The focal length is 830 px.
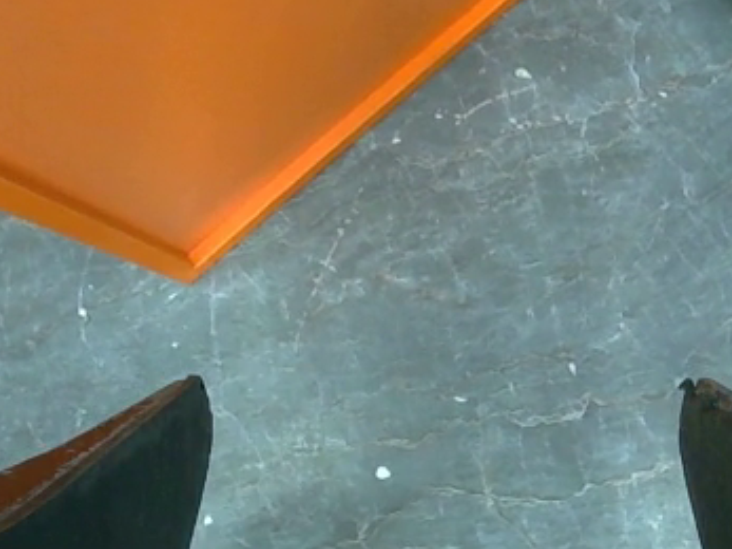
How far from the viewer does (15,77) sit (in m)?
0.282

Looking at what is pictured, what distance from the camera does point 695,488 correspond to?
0.441 feet

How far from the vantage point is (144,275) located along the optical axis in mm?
476

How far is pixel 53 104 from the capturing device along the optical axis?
0.302 m

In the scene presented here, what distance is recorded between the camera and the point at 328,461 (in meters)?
0.430

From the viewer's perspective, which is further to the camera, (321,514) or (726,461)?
(321,514)

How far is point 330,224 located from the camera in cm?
45.5

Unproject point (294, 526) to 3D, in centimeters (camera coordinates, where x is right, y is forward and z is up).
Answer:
(-3.7, 42.8, -13.1)

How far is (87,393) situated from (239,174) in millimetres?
155

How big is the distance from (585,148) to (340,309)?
0.155m

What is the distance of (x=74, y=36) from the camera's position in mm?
284

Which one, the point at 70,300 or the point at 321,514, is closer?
the point at 321,514

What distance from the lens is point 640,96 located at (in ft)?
1.402

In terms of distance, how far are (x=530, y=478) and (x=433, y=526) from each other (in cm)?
5.5

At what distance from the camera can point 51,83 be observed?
0.295 meters

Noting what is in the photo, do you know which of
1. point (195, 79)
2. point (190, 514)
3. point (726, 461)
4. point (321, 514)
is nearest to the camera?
point (726, 461)

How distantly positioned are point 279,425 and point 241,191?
0.408 feet

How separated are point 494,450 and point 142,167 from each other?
214 millimetres

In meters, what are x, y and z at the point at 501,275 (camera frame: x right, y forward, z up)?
(0.071, 0.427, -0.001)

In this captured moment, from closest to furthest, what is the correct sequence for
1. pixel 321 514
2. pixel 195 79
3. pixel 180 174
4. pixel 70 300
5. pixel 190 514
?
pixel 190 514
pixel 195 79
pixel 180 174
pixel 321 514
pixel 70 300

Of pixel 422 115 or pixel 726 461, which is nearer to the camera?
pixel 726 461

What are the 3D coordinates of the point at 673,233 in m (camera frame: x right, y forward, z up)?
(0.158, 0.409, 0.021)

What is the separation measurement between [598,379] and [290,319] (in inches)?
6.54
